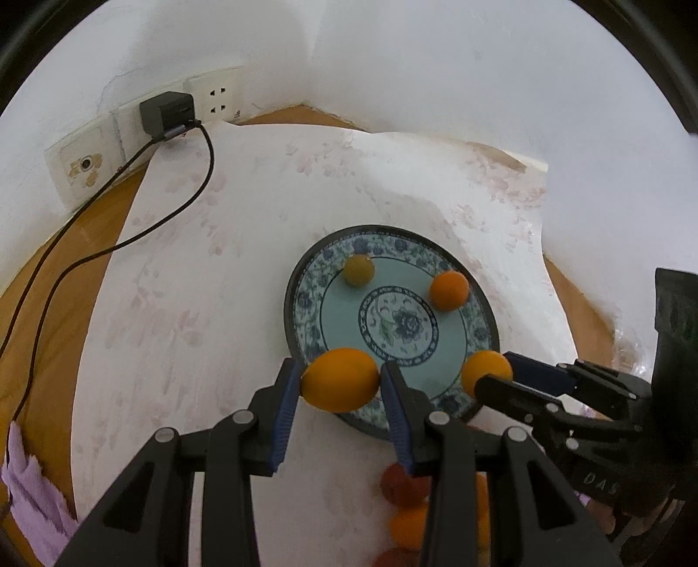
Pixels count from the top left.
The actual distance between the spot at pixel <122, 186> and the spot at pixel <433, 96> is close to 42.2 centimeters.
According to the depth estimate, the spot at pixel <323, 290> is 19.7 centimeters from the camera.
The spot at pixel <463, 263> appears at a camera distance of 26.2 centimeters.
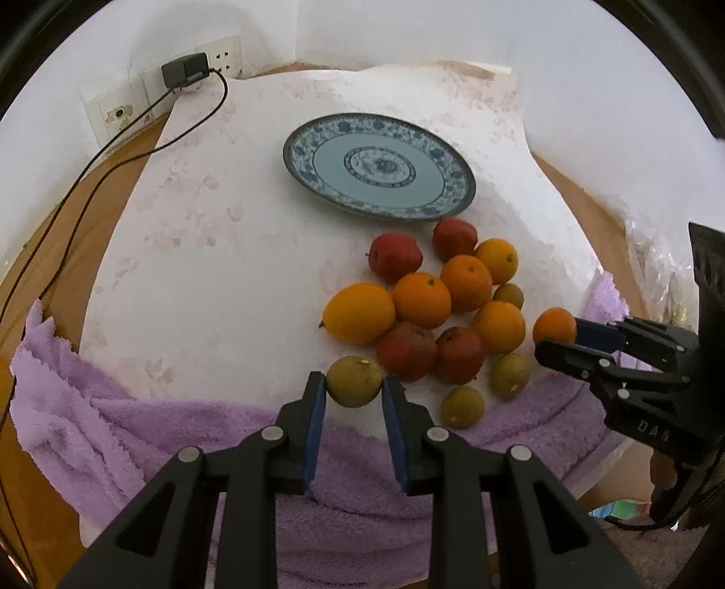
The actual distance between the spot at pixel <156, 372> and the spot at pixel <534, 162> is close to 51.8 centimeters.
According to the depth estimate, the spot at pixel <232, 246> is 17.8 centimeters from the camera.
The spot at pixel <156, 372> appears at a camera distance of 13.4 centimeters.
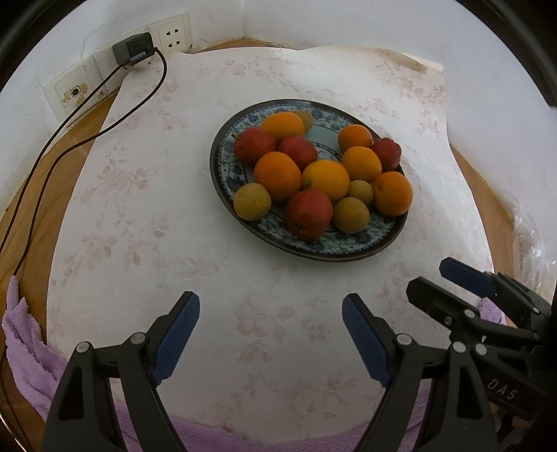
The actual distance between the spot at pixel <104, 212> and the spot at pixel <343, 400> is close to 24.3 centimeters.
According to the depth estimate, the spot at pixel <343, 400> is 11.2 centimeters from the camera.
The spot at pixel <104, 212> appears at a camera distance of 14.5 centimeters.
